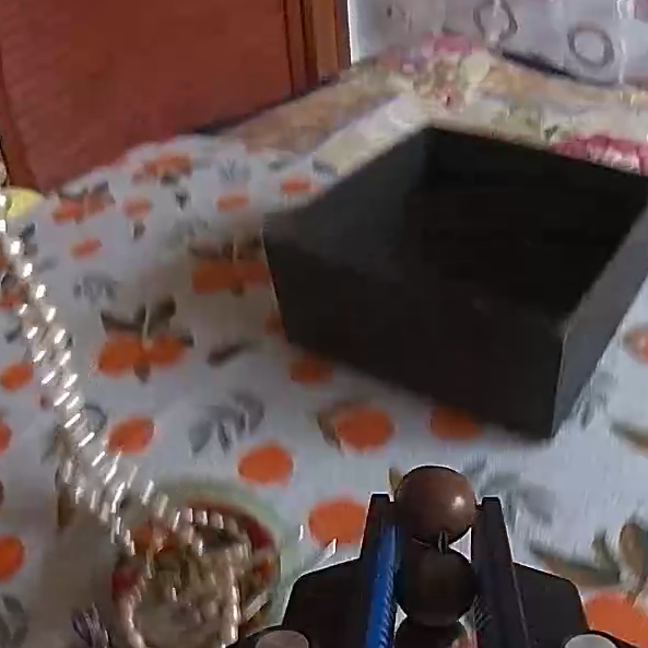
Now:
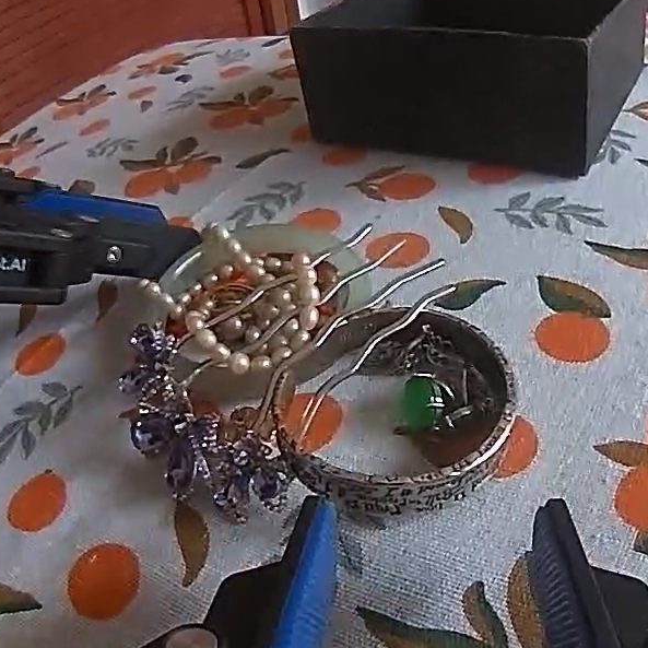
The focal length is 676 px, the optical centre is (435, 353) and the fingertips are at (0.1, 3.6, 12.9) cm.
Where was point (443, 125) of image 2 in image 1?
[409, 367]
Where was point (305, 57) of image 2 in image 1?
[277, 265]
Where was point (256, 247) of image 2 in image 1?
[202, 499]
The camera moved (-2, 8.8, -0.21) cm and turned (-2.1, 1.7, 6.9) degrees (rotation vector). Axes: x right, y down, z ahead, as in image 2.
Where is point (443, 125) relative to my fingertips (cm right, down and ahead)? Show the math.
Match in image 1: (409, 367)
Lens distortion: small
Corrected for the turn = (409, 367) rotated by (2.1, -1.7, -6.9) degrees = (389, 347)
Parallax in y = 347 - 125 = 222 px
Pixels from centre = 347 - 353 = -6 px
Depth = (focal length × move down - pixels from centre × move ahead) / parallax = (676 × 8.8 - (-6) × (-0.21)) / 222 = (5948.8 - 1.26) / 222 = 5947.54 / 222 = 26.8 cm
Right of the camera ≈ 0.3 cm
Down from the camera ≈ -9.5 cm
Offset = (right, down, depth) - fingertips = (0.3, -9.5, 26.8) - (0.1, 3.6, 12.9) = (0.2, -13.1, 13.9) cm
Is that point where the fingertips would close? no
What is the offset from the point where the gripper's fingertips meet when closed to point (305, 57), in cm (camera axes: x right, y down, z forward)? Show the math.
Match in image 1: (277, 265)
Lens distortion: too large to triangulate
Depth by eye ≈ 26.1 cm
Right of the camera ≈ -5.5 cm
Down from the camera ≈ -12.5 cm
Offset = (right, down, depth) - fingertips = (-5.5, -12.5, 26.1) - (0.1, 3.6, 12.9) = (-5.6, -16.1, 13.2) cm
Is that point where the fingertips would close? no
